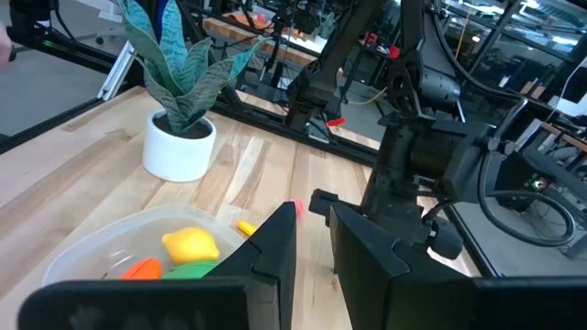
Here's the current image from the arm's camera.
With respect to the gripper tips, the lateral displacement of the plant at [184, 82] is 147 millimeters left.
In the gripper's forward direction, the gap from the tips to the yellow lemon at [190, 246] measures 161 millimeters.
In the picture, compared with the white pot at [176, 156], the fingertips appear lower.
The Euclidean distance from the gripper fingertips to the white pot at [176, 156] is 351 millimeters.
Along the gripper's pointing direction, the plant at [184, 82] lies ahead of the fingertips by 297 millimeters.
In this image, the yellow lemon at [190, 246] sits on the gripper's left.
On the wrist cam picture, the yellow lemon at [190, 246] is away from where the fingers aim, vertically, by 130 millimeters down.
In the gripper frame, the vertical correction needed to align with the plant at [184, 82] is 19 millimeters up.
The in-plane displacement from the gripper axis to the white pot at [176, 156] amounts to 171 millimeters left and 80 millimeters down.
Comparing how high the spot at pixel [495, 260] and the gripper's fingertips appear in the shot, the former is lower.
